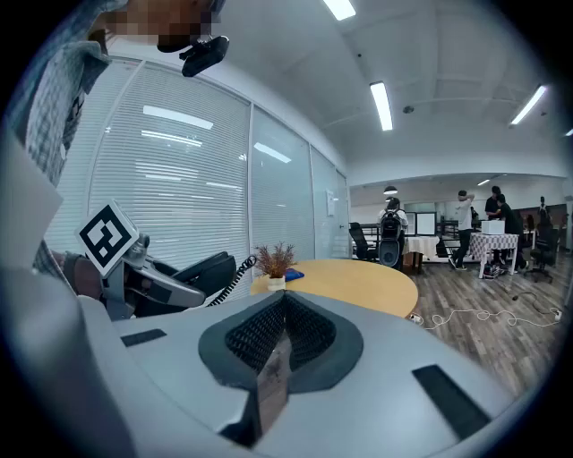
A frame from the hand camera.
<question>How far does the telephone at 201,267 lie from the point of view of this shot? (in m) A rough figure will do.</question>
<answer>The camera is 0.19 meters from the telephone at 201,267.</answer>
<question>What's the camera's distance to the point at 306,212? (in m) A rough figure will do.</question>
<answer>Roughly 1.77 meters.</answer>
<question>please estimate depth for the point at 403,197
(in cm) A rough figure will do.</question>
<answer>It's roughly 351 centimeters from the lens.</answer>
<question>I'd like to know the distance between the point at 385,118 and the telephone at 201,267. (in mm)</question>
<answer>approx 2891 millimeters</answer>
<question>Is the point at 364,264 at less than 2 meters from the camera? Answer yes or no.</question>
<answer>Yes.</answer>
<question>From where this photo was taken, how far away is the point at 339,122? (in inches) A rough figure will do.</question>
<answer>Somewhere near 103 inches.</answer>
